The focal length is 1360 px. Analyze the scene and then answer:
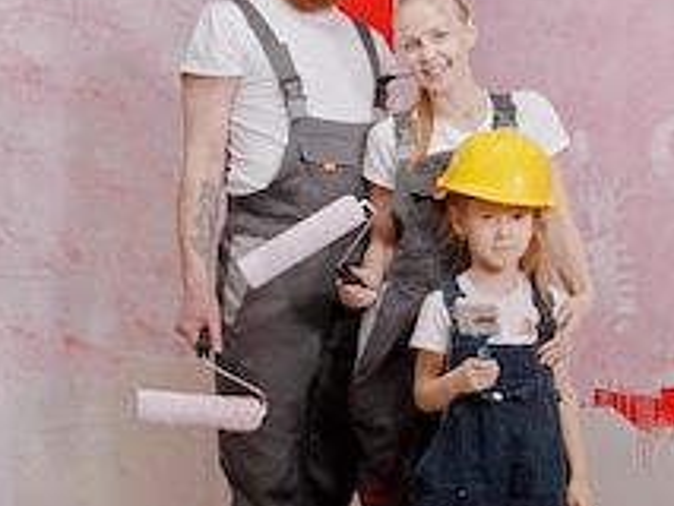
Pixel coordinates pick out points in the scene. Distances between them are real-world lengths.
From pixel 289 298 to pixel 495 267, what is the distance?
0.44 metres

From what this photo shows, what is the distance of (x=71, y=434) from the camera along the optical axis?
2972 millimetres

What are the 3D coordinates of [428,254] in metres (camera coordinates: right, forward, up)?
(0.15, 2.14, 0.00)

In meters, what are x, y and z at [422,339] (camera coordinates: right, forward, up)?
(0.13, 2.04, -0.13)

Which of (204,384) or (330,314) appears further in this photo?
(204,384)

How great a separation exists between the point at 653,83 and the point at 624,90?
0.22 ft

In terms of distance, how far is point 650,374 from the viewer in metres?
2.57

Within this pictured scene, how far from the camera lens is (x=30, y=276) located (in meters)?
2.90

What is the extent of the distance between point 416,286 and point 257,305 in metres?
0.30

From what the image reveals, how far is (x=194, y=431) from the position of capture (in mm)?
3216

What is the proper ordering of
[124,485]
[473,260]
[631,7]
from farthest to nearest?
[124,485] > [631,7] > [473,260]

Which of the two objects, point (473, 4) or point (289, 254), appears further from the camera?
point (473, 4)

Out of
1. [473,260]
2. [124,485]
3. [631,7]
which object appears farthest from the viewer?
[124,485]

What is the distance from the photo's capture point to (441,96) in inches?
84.9

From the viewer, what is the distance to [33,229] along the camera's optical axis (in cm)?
289

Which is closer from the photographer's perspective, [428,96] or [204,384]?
[428,96]

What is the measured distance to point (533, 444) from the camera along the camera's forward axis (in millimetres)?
1997

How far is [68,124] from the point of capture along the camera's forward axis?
293 cm

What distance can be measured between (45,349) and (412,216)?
1102 millimetres

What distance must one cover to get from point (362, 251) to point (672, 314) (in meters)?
0.64

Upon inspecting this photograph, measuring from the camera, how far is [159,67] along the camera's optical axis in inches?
121

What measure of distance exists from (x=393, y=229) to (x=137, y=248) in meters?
0.99

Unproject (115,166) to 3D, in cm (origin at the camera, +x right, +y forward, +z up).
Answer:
(-49, 301, 19)
